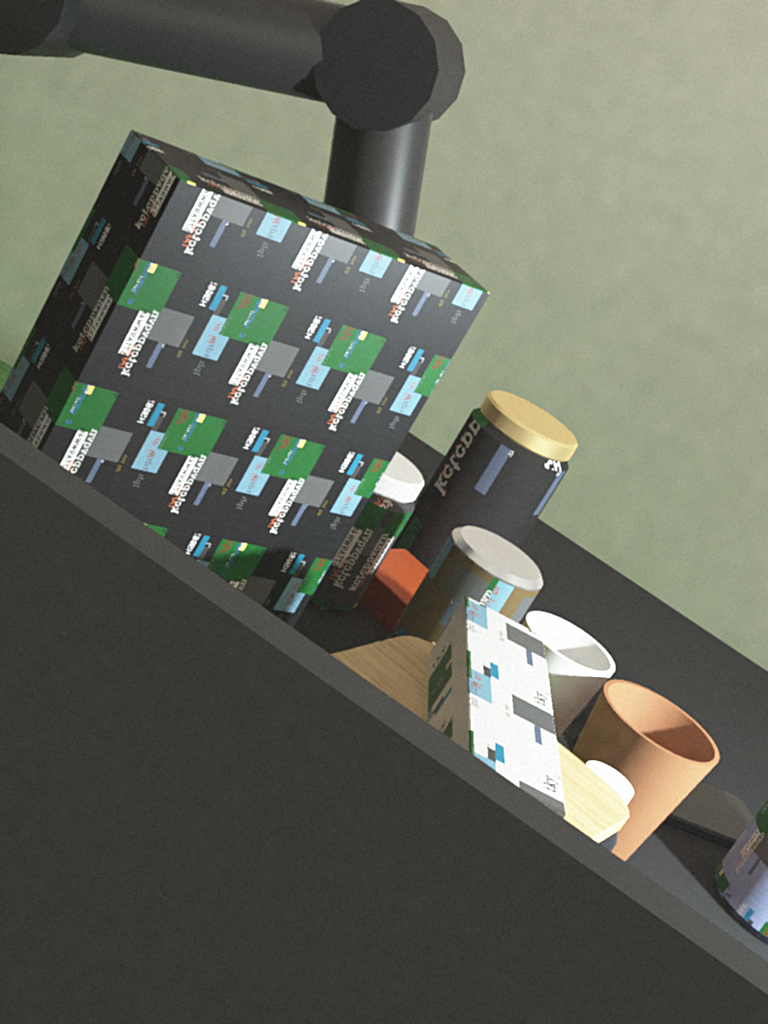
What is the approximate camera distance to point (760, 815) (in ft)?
3.676

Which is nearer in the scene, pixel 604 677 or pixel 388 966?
pixel 388 966

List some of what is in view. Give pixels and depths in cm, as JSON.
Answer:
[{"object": "jar", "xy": [491, 476], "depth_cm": 128.4}]

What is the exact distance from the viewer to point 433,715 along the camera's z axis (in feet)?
2.840

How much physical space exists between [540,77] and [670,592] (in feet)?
3.715

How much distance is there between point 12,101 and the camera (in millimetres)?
3715

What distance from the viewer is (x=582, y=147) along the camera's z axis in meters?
3.572

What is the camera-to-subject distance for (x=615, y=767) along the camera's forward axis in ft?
3.405

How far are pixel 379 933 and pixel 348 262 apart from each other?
0.402m

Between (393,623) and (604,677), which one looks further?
(393,623)

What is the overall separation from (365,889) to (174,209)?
0.362 m

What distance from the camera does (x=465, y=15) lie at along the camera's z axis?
11.588 ft

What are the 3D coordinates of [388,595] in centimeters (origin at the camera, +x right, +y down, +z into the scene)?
(0.3, 5.9, 122.7)

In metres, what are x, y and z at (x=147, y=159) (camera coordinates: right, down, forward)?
(-0.110, -0.164, 0.811)

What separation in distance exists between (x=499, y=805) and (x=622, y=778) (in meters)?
0.434

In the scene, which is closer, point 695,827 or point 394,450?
point 394,450

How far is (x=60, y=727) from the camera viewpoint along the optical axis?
58.5cm

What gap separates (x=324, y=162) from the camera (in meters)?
3.657
